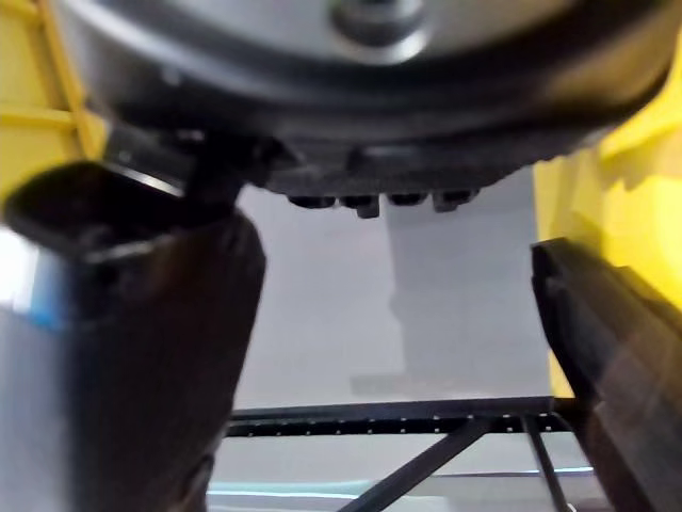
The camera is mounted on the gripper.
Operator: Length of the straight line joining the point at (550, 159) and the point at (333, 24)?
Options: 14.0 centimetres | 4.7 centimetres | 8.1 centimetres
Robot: 4.7 centimetres
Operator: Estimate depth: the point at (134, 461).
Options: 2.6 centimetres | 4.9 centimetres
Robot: 4.9 centimetres
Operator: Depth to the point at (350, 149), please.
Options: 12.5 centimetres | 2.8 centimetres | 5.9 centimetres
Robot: 5.9 centimetres
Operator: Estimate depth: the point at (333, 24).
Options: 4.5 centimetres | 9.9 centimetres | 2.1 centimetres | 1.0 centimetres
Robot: 4.5 centimetres
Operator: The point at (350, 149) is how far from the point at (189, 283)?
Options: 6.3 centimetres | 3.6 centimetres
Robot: 3.6 centimetres
